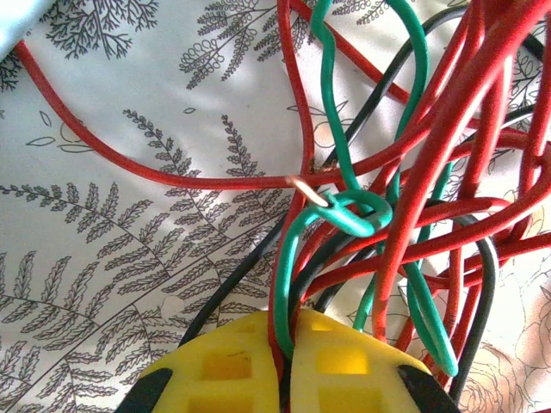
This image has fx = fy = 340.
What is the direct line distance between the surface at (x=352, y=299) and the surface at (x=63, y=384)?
My estimate is 0.087 m.

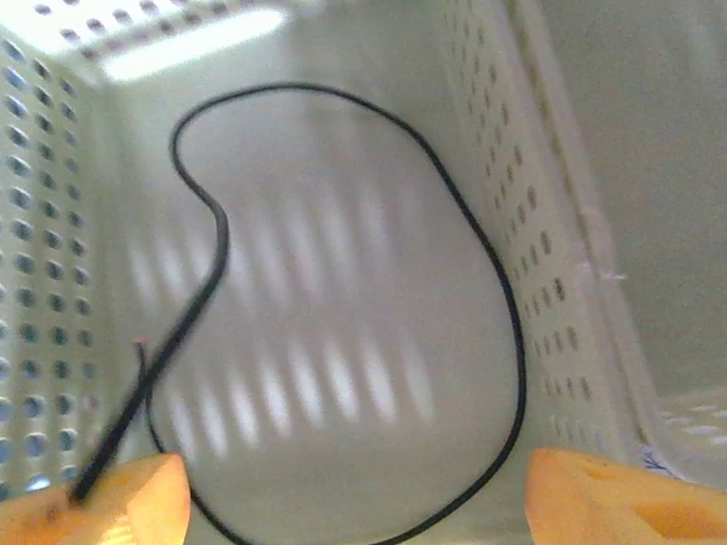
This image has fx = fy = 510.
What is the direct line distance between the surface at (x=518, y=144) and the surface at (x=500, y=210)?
My estimate is 0.047 m.

